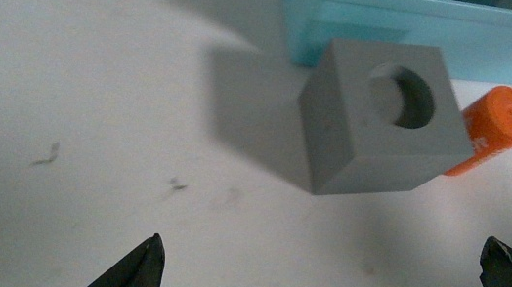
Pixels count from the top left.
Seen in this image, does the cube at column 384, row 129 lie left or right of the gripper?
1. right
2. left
1. right
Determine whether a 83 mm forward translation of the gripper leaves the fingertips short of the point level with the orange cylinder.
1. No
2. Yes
2. Yes
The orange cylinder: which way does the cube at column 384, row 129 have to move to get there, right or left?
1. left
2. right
2. right
